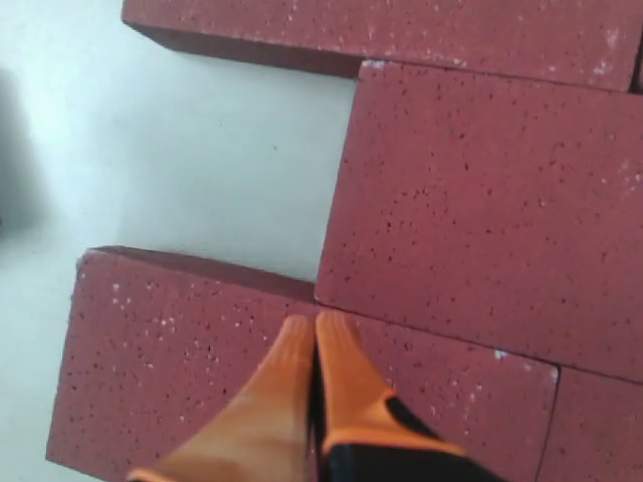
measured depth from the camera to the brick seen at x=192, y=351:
24.9 cm
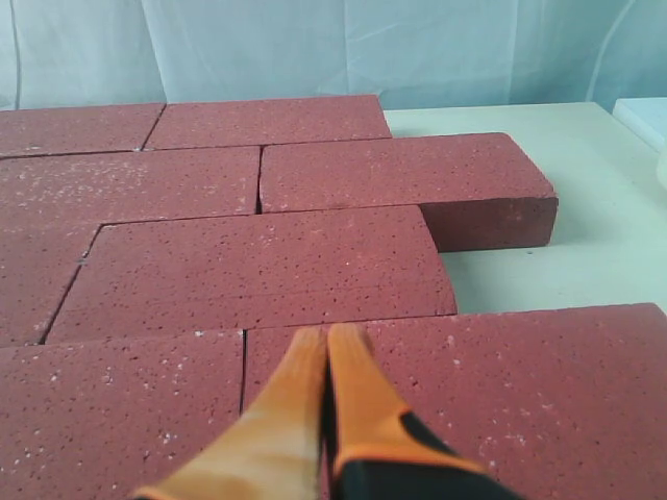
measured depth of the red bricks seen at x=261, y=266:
33.9 cm
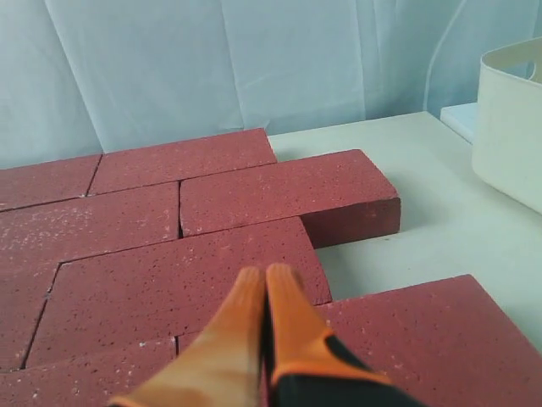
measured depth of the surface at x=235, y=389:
6.2 cm
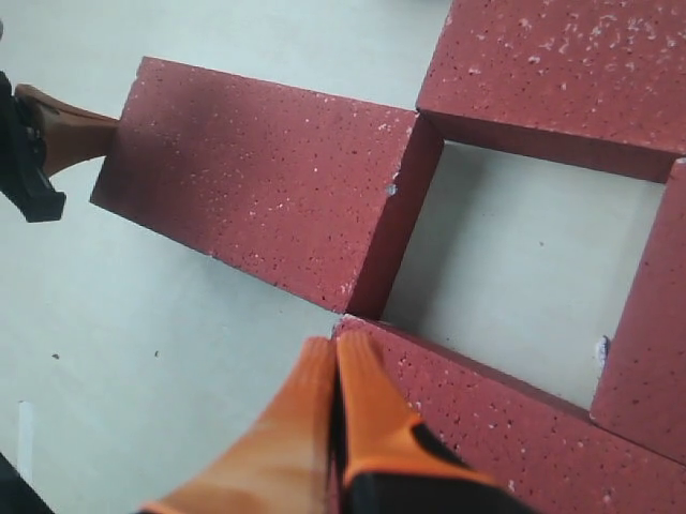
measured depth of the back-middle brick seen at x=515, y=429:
23.3 cm
